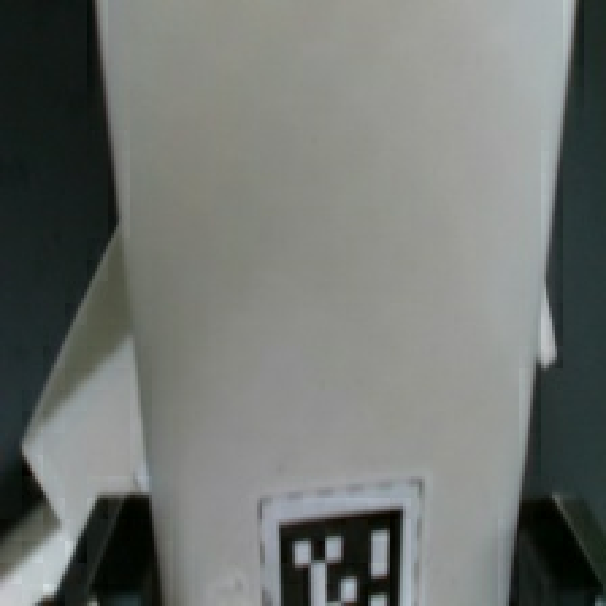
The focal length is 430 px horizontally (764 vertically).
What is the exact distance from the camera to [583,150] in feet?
0.819

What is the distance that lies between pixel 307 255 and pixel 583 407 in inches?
11.77

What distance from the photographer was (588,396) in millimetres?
289

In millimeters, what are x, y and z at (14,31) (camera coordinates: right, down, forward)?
(-134, -69, 195)

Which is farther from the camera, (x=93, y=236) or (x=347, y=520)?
(x=93, y=236)

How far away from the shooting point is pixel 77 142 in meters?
0.208

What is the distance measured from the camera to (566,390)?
28.5 cm

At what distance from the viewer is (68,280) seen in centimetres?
22.0

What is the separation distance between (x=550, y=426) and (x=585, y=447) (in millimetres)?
33

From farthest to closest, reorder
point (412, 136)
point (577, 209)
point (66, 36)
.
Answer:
point (577, 209), point (66, 36), point (412, 136)

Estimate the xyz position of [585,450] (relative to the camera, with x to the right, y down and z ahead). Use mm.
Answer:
(194, 60, 298)

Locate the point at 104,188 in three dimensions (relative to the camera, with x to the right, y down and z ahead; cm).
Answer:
(-10.1, -3.1, 21.4)

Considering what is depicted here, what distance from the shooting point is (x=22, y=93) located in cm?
20.1

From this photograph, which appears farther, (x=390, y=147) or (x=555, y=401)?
(x=555, y=401)

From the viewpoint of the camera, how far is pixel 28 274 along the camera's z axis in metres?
0.217

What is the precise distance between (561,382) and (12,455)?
1.091 feet

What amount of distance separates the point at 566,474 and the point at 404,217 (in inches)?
11.90

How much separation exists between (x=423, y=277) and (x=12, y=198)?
0.219m

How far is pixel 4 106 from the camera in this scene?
20.1 centimetres

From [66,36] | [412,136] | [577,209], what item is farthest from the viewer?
[577,209]

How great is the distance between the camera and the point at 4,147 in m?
0.204

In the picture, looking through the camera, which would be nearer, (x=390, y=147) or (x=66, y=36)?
(x=390, y=147)
